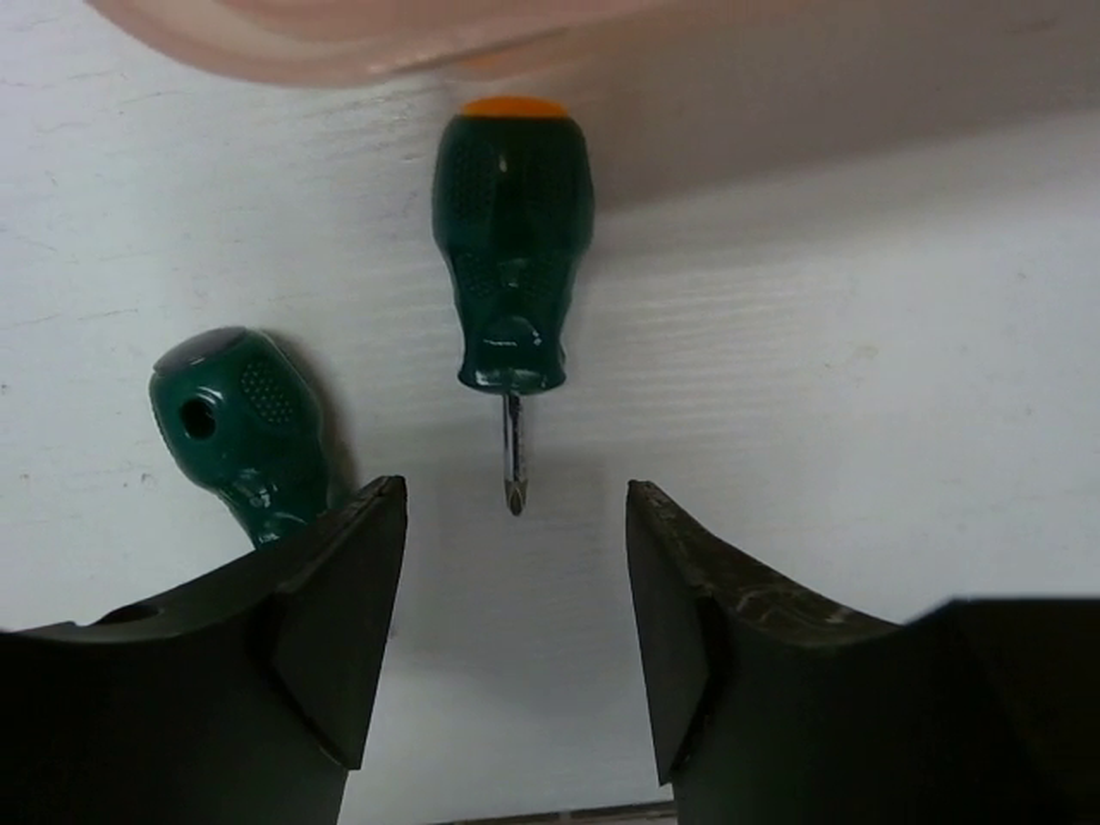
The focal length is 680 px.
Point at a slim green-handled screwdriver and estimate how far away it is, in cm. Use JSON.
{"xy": [513, 205], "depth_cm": 13.1}
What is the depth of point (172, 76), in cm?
15.1
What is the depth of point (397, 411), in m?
0.176
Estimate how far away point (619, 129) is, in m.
0.153
